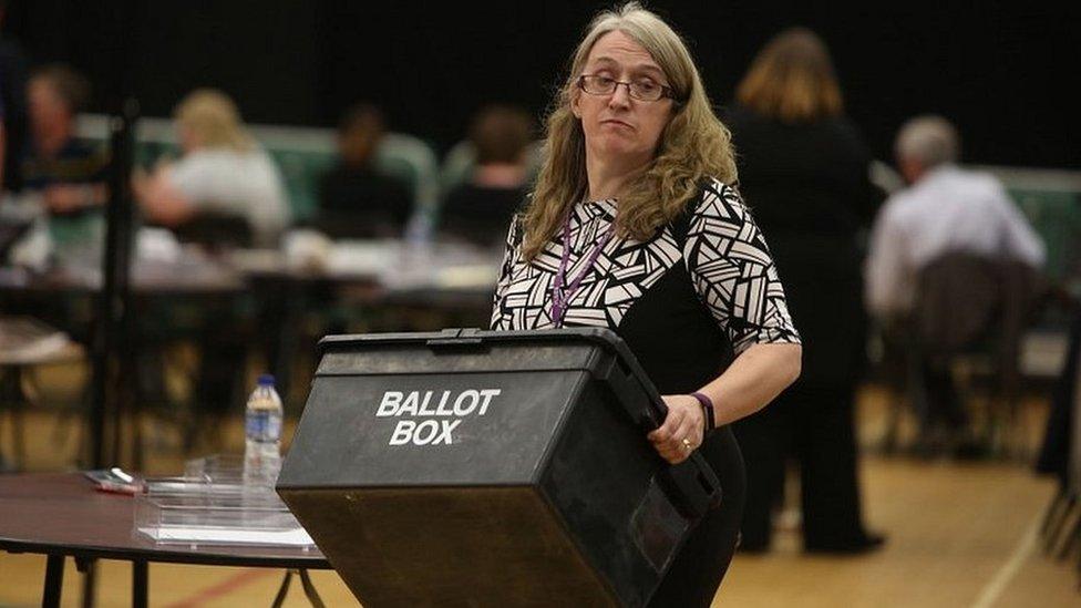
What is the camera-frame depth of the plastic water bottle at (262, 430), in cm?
761.7
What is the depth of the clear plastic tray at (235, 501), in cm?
662.1
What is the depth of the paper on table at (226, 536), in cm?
641.0
